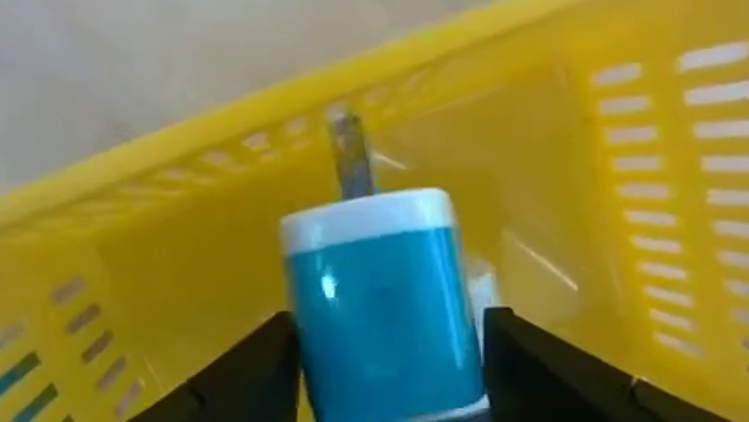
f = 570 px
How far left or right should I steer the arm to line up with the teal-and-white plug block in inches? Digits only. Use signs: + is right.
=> -0.2
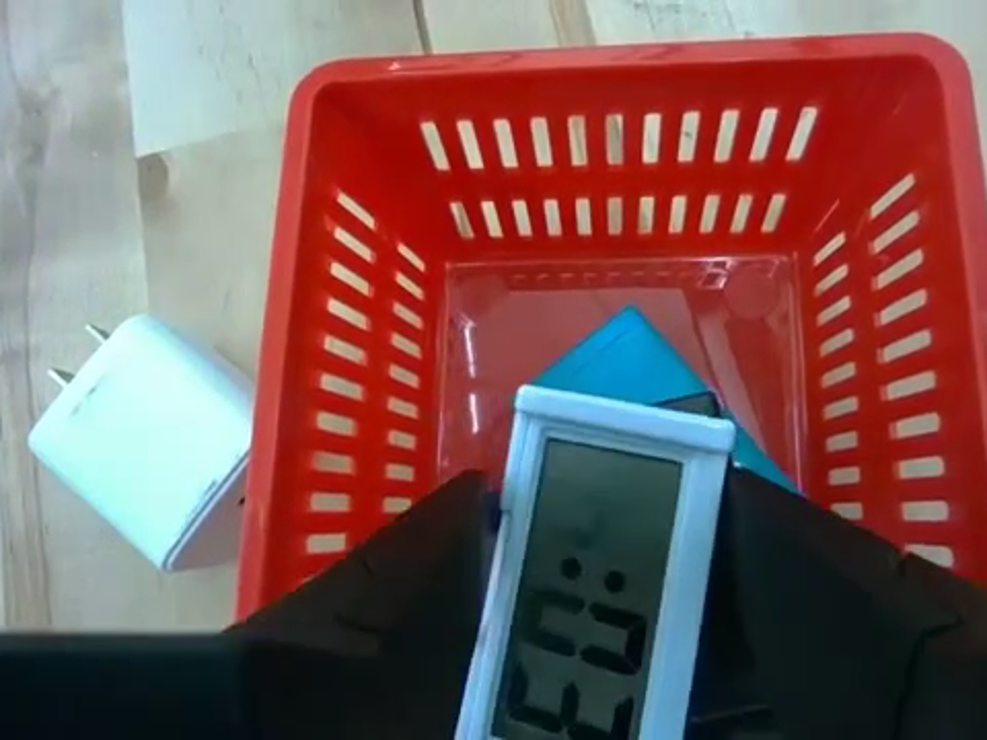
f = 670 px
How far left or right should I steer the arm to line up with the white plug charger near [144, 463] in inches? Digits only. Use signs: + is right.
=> -3.6
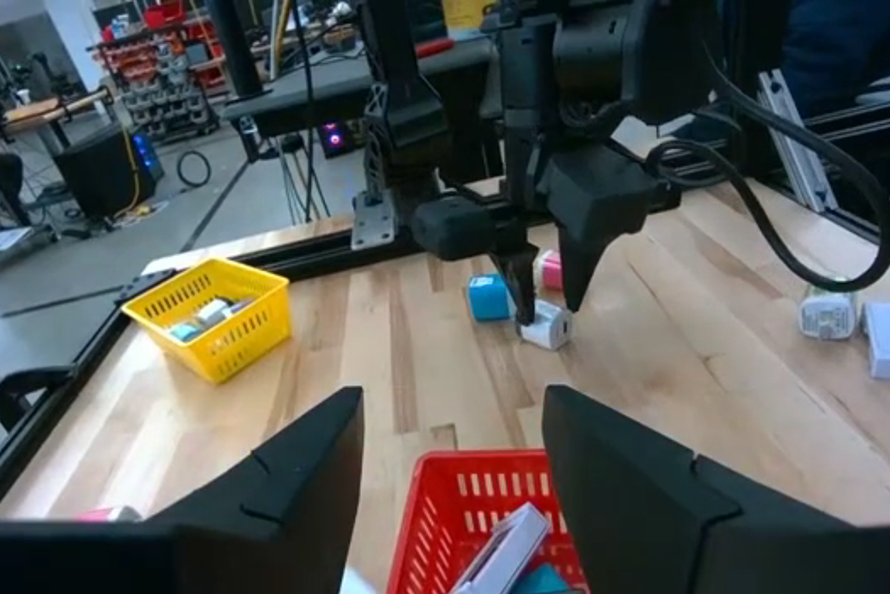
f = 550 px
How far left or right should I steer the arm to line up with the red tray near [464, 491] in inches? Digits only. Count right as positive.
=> +0.7
